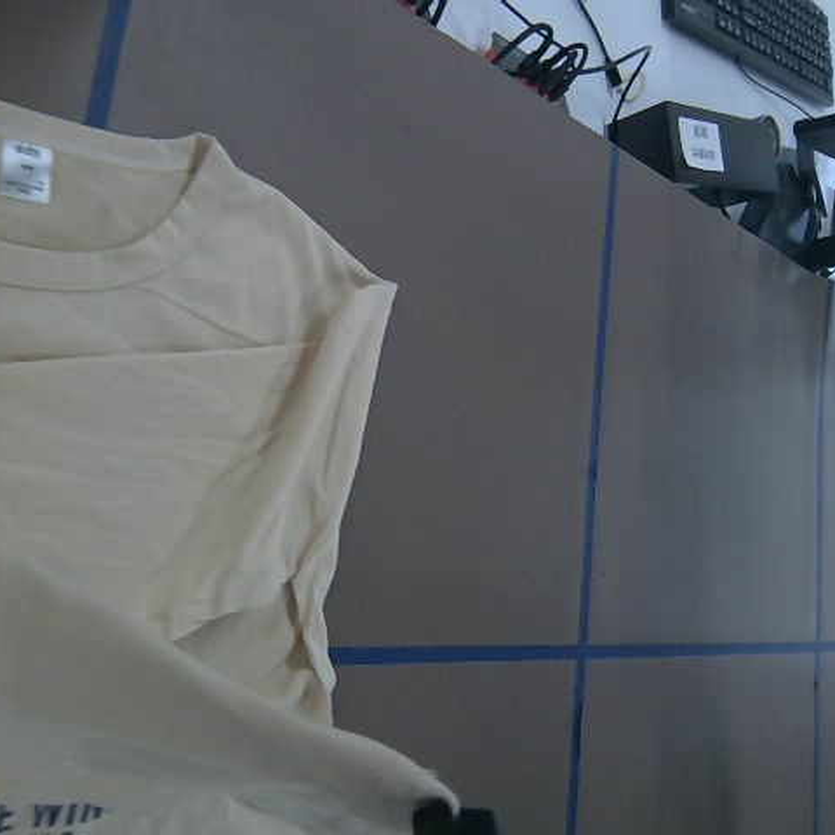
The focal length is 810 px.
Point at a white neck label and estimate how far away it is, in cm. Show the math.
Location: (26, 164)
Edge pixels: (23, 199), (29, 142)
Size in the image = √((29 − 23)² + (199 − 142)²) = 57 px
True size ≈ 2.6 cm
Distance = focal length × true size ÷ size in the image = 810 × 2.6 ÷ 57 = 36.9 cm
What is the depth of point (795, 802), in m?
0.785
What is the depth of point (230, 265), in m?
0.421
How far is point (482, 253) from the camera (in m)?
0.547
